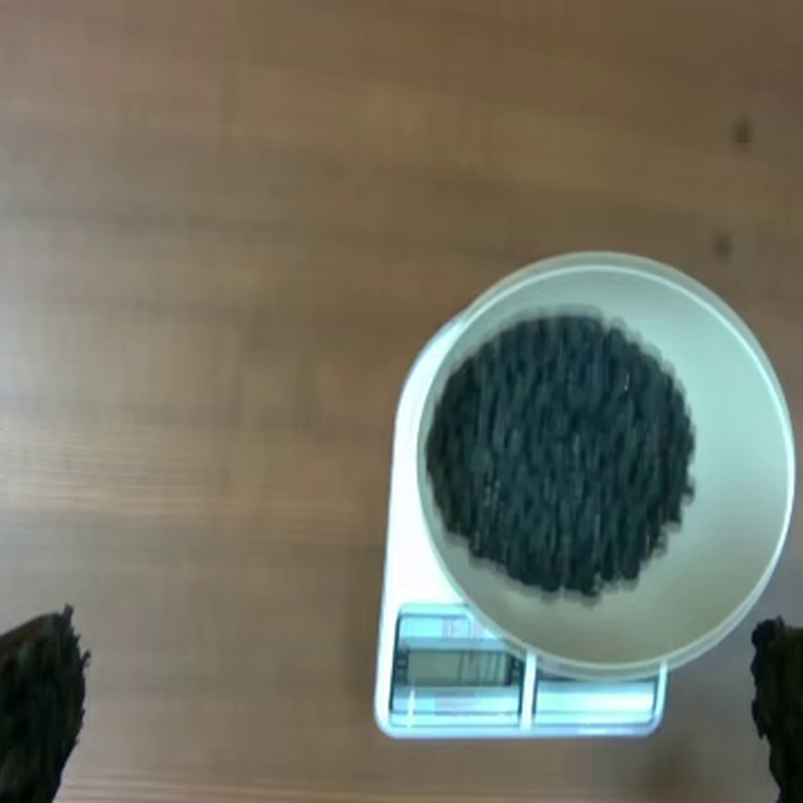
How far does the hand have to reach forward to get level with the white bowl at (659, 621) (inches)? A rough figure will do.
6 inches
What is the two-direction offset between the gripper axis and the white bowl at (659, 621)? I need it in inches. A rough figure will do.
Right by 4 inches, down by 6 inches
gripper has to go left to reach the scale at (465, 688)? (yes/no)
No
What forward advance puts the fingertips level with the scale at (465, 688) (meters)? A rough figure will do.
0.19 meters
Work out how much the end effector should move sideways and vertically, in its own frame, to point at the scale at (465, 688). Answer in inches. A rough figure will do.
Right by 1 inch, down by 8 inches
